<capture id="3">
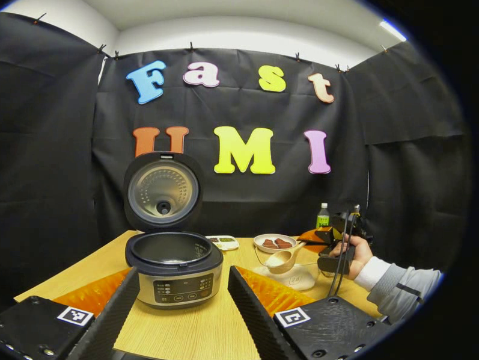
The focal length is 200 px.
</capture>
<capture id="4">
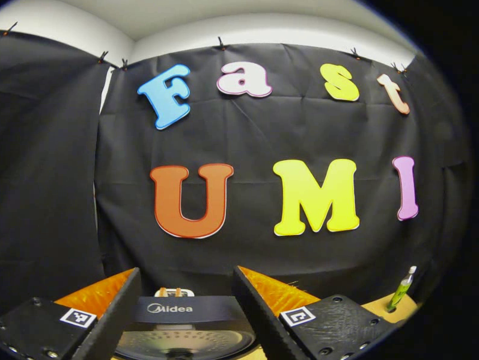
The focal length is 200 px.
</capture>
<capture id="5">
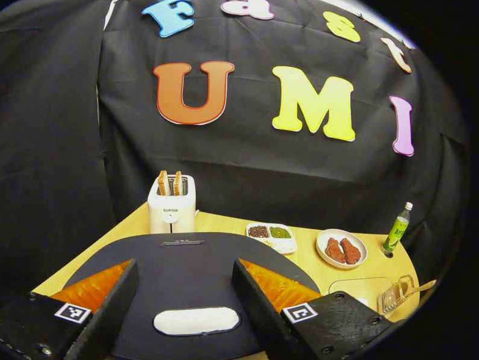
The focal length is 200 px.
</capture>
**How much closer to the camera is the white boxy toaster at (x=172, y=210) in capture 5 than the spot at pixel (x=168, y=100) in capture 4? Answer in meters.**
0.319

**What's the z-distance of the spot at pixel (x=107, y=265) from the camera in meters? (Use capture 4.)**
0.588

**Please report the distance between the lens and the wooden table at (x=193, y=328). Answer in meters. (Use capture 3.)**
0.264

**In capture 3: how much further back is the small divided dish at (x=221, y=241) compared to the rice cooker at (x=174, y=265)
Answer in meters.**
0.493

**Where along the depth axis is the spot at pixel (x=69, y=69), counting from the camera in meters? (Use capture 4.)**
0.460

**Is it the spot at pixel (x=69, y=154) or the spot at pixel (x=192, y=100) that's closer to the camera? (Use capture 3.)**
spot at pixel (x=69, y=154)

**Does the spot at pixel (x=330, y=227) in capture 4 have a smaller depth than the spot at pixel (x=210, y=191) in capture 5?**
yes

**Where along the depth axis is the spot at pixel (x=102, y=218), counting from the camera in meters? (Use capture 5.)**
0.702

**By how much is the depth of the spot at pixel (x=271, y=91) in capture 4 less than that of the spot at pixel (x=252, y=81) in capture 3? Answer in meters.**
0.365

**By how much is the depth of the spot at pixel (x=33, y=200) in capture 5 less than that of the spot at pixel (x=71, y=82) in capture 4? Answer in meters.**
0.109

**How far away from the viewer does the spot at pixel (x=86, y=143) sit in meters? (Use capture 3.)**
0.787

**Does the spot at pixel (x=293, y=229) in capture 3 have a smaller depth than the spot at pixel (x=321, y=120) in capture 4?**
no

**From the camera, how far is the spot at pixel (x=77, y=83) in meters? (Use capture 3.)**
0.654

